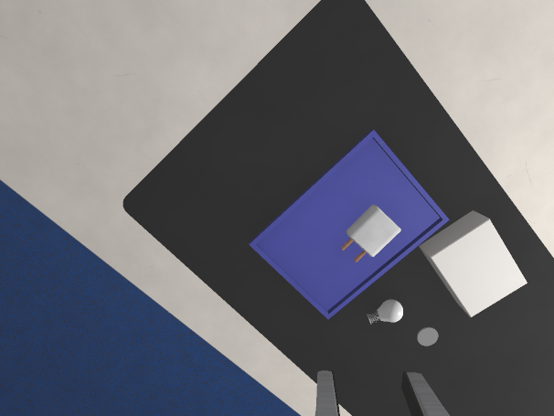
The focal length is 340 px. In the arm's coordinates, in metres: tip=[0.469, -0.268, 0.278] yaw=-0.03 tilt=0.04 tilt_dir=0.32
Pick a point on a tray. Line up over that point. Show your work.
Tray: at (327, 219)
Where the gripper would land: (315, 207)
Offset right in the picture ≈ 0.013 m
Offset up in the picture ≈ -0.013 m
Picture right, in the arm's axes = (cos(yaw), sin(yaw)) = (cos(-0.03), sin(-0.03)) = (1.000, -0.030)
Picture up, in the arm's axes = (-sin(yaw), cos(yaw)) = (0.030, 1.000)
Move = offset right * picture right + offset up * picture up = 0.013 * (1.000, -0.030) + (-0.013) * (0.030, 1.000) = (0.013, -0.013) m
Target = tip + move = (0.469, -0.268) + (0.013, -0.013) = (0.482, -0.281) m
Distance to move = sqrt(0.013^2 + (-0.013)^2) = 0.018 m
Lined up before the move (within 0.02 m)? 0.018 < 0.02, so yes
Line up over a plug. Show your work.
Plug: at (371, 231)
Where the gripper would land: (315, 207)
Offset right in the picture ≈ 0.055 m
Offset up in the picture ≈ -0.019 m
Picture right, in the arm's axes = (cos(yaw), sin(yaw)) = (cos(-0.03), sin(-0.03)) = (1.000, -0.030)
Picture up, in the arm's axes = (-sin(yaw), cos(yaw)) = (0.030, 1.000)
Move = offset right * picture right + offset up * picture up = 0.055 * (1.000, -0.030) + (-0.019) * (0.030, 1.000) = (0.054, -0.021) m
Target = tip + move = (0.469, -0.268) + (0.054, -0.021) = (0.523, -0.289) m
Distance to move = sqrt(0.054^2 + (-0.021)^2) = 0.058 m
Lined up before the move (within 0.02 m)? 0.058 >= 0.02, so no
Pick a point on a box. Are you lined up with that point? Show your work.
Box: at (474, 262)
Where the gripper would land: (315, 207)
Offset right in the picture ≈ 0.153 m
Offset up in the picture ≈ -0.046 m
Picture right, in the arm's axes = (cos(yaw), sin(yaw)) = (cos(-0.03), sin(-0.03)) = (1.000, -0.030)
Picture up, in the arm's axes = (-sin(yaw), cos(yaw)) = (0.030, 1.000)
Move = offset right * picture right + offset up * picture up = 0.153 * (1.000, -0.030) + (-0.046) * (0.030, 1.000) = (0.152, -0.051) m
Target = tip + move = (0.469, -0.268) + (0.152, -0.051) = (0.621, -0.319) m
Distance to move = sqrt(0.152^2 + (-0.051)^2) = 0.160 m
Lined up (within 0.02 m)? 0.160 >= 0.02, so no
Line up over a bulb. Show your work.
Bulb: at (388, 312)
Where the gripper would land: (315, 207)
Offset right in the picture ≈ 0.077 m
Offset up in the picture ≈ -0.107 m
Picture right, in the arm's axes = (cos(yaw), sin(yaw)) = (cos(-0.03), sin(-0.03)) = (1.000, -0.030)
Picture up, in the arm's axes = (-sin(yaw), cos(yaw)) = (0.030, 1.000)
Move = offset right * picture right + offset up * picture up = 0.077 * (1.000, -0.030) + (-0.107) * (0.030, 1.000) = (0.074, -0.109) m
Target = tip + move = (0.469, -0.268) + (0.074, -0.109) = (0.543, -0.377) m
Distance to move = sqrt(0.074^2 + (-0.109)^2) = 0.132 m
Lined up before the move (within 0.02 m)? 0.132 >= 0.02, so no
